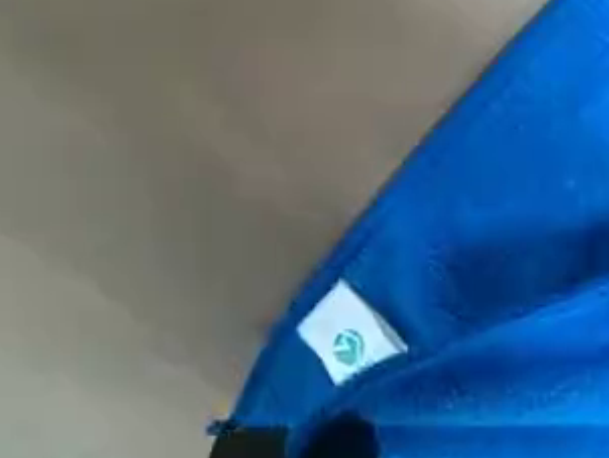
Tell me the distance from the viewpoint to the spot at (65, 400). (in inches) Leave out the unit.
9.7
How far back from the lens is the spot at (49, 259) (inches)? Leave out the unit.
8.8
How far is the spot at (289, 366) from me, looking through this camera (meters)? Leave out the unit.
0.225
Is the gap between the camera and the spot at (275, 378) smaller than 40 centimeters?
Yes
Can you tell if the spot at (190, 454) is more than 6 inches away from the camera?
Yes
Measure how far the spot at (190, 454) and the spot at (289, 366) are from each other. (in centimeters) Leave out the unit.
5.0
